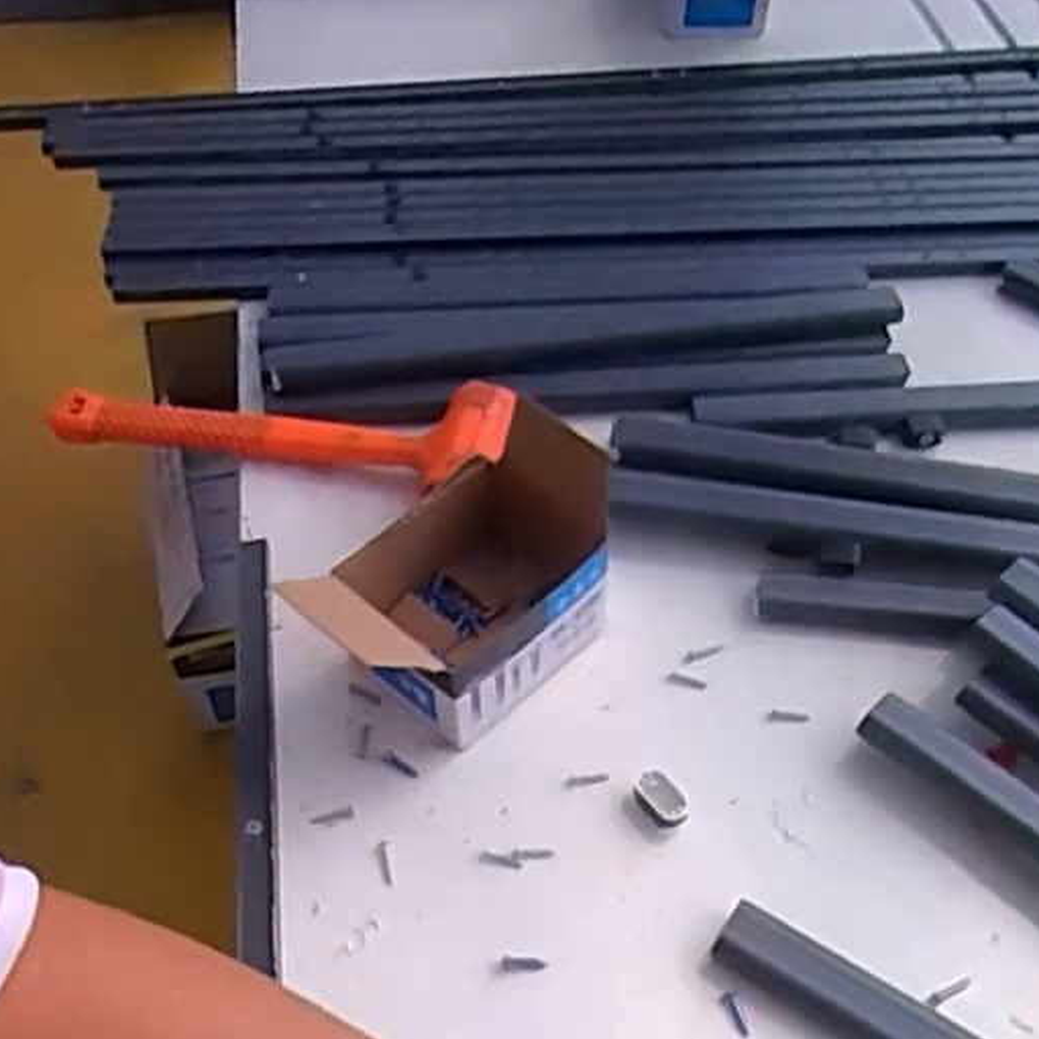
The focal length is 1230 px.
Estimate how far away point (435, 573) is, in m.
0.56
